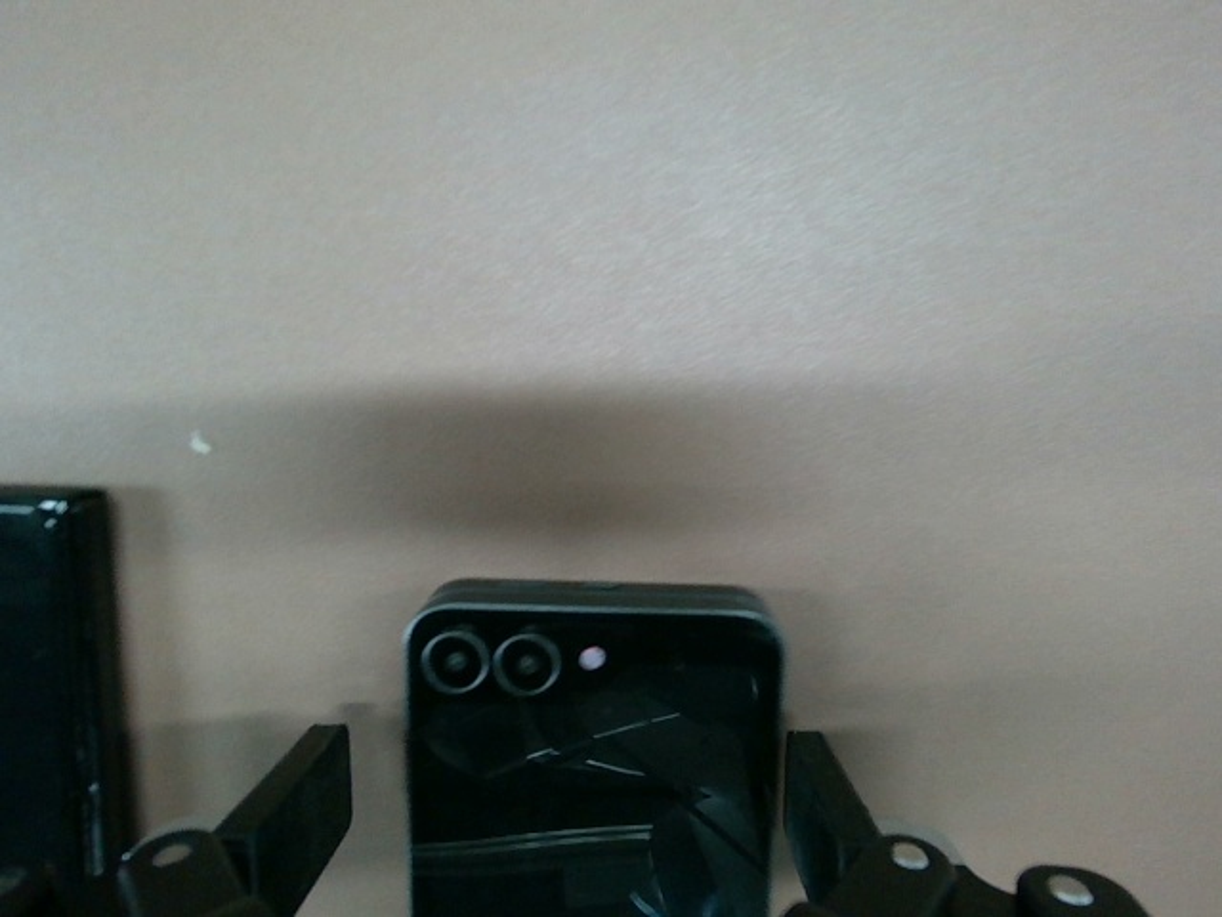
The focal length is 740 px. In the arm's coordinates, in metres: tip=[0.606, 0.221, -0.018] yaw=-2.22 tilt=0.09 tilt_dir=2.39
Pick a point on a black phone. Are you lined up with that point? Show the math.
Black phone: pixel (594, 755)
Spot straight below the gripper: (570, 746)
Offset right in the image ≈ 0.007 m
Offset up in the image ≈ 0.012 m
Image right, in the arm's axes = (cos(yaw), sin(yaw)) = (cos(-2.22), sin(-2.22)) = (-0.605, -0.797)
Image up, in the arm's axes = (-sin(yaw), cos(yaw)) = (0.797, -0.605)
Move = offset right * image right + offset up * image up = 0.007 * (-0.605, -0.797) + 0.012 * (0.797, -0.605) = (0.005, -0.013) m
New position = tip + move = (0.606, 0.221) + (0.005, -0.013) = (0.611, 0.208) m
Distance to move = sqrt(0.005^2 + (-0.013)^2) = 0.014 m
Lined up (within 0.02 m)? 0.014 < 0.02, so yes
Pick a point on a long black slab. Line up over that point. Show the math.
Long black slab: pixel (48, 688)
Spot straight below the gripper: (570, 746)
Offset right in the image ≈ -0.098 m
Offset up in the image ≈ 0.025 m
Image right, in the arm's axes = (cos(yaw), sin(yaw)) = (cos(-2.22), sin(-2.22)) = (-0.605, -0.797)
Image up, in the arm's axes = (-sin(yaw), cos(yaw)) = (0.797, -0.605)
Move = offset right * image right + offset up * image up = -0.098 * (-0.605, -0.797) + 0.025 * (0.797, -0.605) = (0.079, 0.063) m
New position = tip + move = (0.606, 0.221) + (0.079, 0.063) = (0.685, 0.284) m
Distance to move = sqrt(0.079^2 + 0.063^2) = 0.101 m
Lined up already (within 0.02 m)? 0.101 >= 0.02, so no
